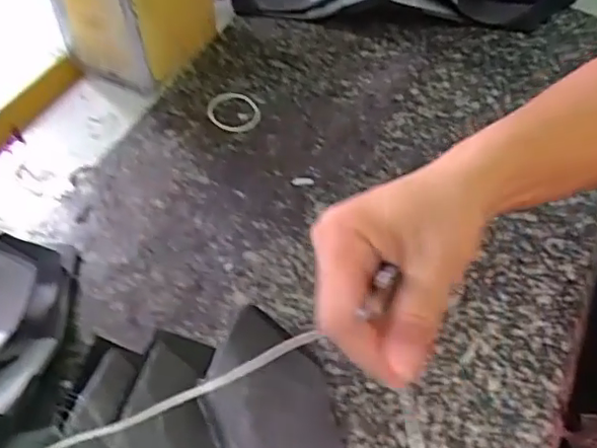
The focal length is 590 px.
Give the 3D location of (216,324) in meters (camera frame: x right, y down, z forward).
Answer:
(-0.054, 0.066, 0.391)

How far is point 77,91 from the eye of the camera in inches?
23.58

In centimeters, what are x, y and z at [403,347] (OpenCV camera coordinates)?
(4.2, 4.9, 23.7)

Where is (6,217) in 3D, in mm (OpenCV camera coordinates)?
(-243, -5, 494)

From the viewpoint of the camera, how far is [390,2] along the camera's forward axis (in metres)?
0.557

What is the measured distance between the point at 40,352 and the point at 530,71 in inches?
17.60

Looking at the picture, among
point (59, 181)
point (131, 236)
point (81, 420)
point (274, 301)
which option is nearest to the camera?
point (81, 420)

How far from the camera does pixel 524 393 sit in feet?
1.133

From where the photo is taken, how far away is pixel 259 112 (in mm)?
517

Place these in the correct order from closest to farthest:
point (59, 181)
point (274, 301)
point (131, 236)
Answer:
point (274, 301)
point (131, 236)
point (59, 181)

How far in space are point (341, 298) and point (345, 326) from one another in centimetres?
1.1

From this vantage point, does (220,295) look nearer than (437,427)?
No

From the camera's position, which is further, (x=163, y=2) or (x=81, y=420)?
(x=163, y=2)

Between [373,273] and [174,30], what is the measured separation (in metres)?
0.422

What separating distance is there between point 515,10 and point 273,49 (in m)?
0.232

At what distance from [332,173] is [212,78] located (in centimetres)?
16.9

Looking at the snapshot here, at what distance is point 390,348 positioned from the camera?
0.776ft

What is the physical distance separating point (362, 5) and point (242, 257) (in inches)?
11.30

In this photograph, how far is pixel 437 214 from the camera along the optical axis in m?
0.252

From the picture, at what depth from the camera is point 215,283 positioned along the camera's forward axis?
41.2 centimetres

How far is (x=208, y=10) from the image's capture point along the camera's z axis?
59.3 cm

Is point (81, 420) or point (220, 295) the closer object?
point (81, 420)

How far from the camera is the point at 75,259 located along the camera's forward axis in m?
0.427
